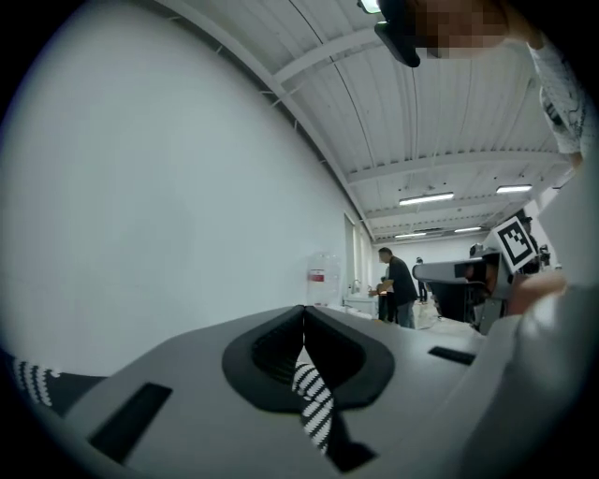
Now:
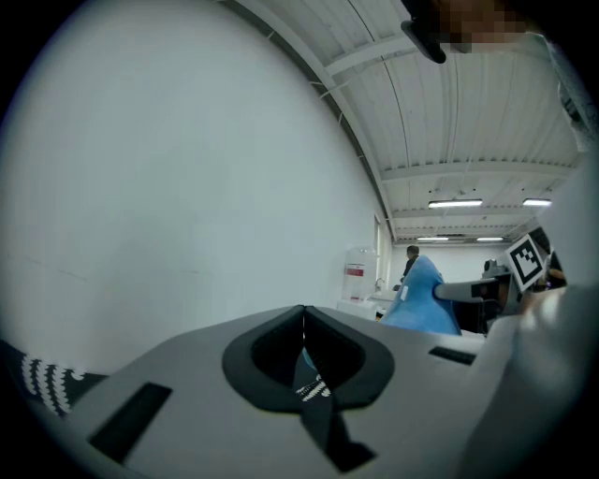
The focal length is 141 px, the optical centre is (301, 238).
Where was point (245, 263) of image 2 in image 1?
[179, 278]
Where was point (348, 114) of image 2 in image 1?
[303, 120]
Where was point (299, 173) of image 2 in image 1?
[238, 185]
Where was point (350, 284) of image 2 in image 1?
[313, 290]
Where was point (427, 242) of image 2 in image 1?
[405, 239]
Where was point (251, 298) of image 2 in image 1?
[189, 312]
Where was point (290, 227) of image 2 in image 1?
[228, 241]
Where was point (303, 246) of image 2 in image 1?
[246, 258]
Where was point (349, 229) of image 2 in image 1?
[309, 235]
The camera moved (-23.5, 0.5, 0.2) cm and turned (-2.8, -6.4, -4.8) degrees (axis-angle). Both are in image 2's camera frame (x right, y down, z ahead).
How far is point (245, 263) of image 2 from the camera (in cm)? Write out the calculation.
In image 1: (179, 278)
Lens distortion: too large to triangulate
Depth: about 50.7 cm
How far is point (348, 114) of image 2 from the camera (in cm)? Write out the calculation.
In image 1: (303, 120)
Lens distortion: too large to triangulate
Depth: about 116.8 cm
